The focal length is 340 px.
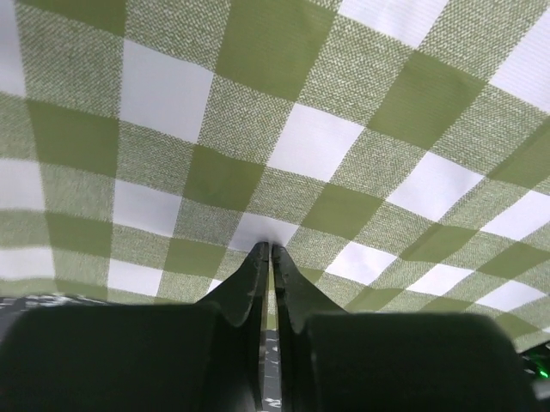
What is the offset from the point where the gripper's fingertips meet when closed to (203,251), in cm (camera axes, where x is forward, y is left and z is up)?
(0.0, 3.1, 0.1)

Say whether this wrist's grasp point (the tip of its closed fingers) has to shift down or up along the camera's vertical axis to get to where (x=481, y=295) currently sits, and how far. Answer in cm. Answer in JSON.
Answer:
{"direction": "down", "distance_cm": 2.7}

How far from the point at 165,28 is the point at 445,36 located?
76 mm

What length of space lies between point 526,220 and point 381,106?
0.09 metres

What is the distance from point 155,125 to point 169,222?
1.75 inches

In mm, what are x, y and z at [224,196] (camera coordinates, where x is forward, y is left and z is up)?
(126, 19, 5)

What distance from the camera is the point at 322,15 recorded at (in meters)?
0.09

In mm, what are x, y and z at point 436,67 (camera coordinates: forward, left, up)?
(96, -46, 41)

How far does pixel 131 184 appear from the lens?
4.82 inches

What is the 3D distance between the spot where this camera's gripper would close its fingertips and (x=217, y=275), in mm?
34

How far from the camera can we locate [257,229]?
13.9 centimetres

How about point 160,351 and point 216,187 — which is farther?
point 216,187

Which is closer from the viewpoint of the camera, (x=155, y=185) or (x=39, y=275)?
(x=155, y=185)

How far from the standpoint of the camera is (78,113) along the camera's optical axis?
0.10 meters

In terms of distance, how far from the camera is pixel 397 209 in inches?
5.16

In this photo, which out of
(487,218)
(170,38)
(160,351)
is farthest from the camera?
(487,218)

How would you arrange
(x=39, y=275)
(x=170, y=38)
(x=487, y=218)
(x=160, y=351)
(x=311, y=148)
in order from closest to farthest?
(x=160, y=351) < (x=170, y=38) < (x=311, y=148) < (x=487, y=218) < (x=39, y=275)

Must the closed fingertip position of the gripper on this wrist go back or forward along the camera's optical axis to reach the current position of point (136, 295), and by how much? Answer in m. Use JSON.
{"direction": "forward", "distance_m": 0.029}

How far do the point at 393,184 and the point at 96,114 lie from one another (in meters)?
0.10

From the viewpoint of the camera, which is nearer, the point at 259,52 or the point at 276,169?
the point at 259,52

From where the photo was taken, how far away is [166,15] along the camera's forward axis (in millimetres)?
86

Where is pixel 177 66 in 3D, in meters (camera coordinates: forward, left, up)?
(0.095, 0.028, 0.041)

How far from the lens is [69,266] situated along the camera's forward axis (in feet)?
0.52

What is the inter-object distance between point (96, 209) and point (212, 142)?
59mm

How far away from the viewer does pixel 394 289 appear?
17.1cm

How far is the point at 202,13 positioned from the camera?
86 millimetres

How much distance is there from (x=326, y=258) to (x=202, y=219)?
59 mm
